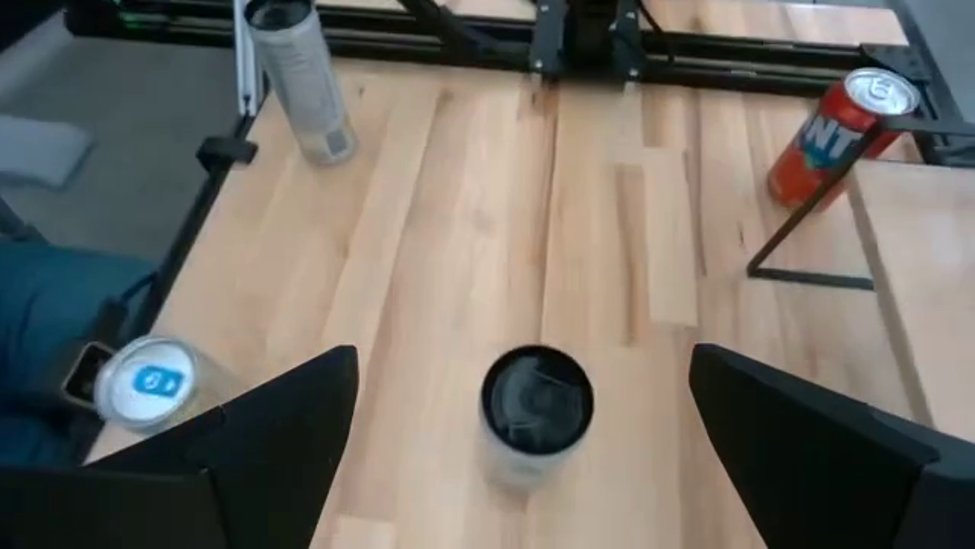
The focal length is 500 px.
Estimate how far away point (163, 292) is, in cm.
44.4
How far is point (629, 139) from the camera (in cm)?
53.5
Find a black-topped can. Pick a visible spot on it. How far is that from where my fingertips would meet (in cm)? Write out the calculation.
Where the fingertips would meet: at (532, 363), depth ~ 10.9 cm
Black-topped can: at (537, 389), depth ~ 24.3 cm
Forward = object depth - fingertip depth = 24.3 - 10.9 = 13.4 cm
Right of the fingertips ~ 1.5 cm
Down from the fingertips ~ 3.6 cm
Straight-line distance = sqrt(forward**2 + right**2 + down**2) = sqrt(13.4**2 + 1.5**2 + 3.6**2) = 14.0 cm
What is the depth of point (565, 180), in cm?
50.6
